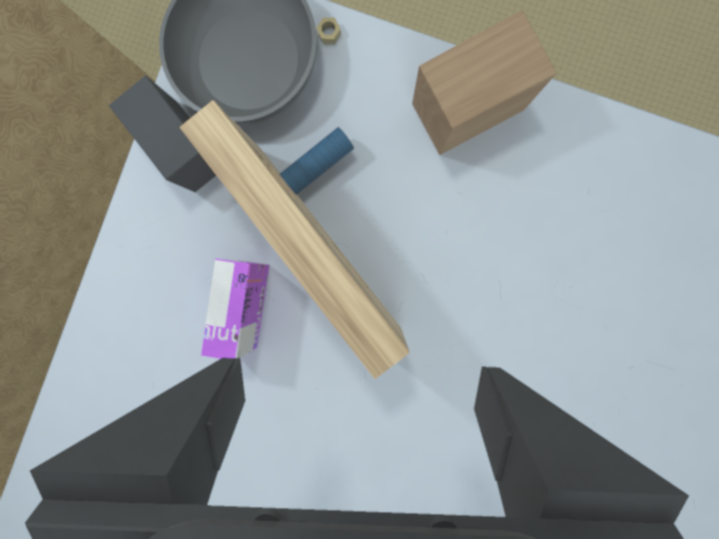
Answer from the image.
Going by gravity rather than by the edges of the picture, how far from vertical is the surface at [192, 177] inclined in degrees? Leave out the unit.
0
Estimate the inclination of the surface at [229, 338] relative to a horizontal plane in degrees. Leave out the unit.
0
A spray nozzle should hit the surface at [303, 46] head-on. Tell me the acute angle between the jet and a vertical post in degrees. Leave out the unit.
39
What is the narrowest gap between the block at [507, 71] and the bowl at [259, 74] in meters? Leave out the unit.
0.074
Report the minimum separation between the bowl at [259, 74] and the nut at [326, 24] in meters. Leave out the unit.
0.007
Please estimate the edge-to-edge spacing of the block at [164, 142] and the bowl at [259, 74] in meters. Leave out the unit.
0.007
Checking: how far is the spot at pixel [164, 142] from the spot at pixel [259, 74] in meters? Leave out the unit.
0.093
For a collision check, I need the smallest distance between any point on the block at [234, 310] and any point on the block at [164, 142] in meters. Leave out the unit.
0.064
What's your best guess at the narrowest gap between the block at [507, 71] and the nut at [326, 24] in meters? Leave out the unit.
0.076
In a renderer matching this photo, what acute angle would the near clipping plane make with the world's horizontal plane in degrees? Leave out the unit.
3
